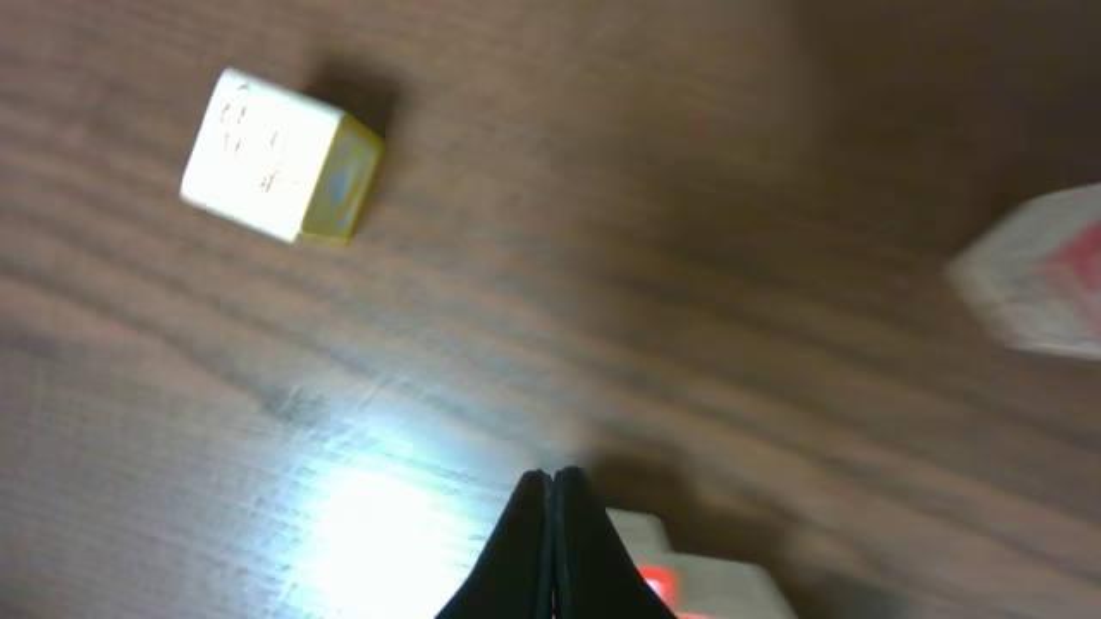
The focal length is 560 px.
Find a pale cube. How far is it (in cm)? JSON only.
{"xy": [281, 155], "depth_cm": 12.7}
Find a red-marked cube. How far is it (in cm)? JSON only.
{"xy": [699, 583], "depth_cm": 14.1}
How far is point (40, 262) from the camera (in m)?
0.162
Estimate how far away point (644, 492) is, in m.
0.156
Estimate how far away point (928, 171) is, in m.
0.149
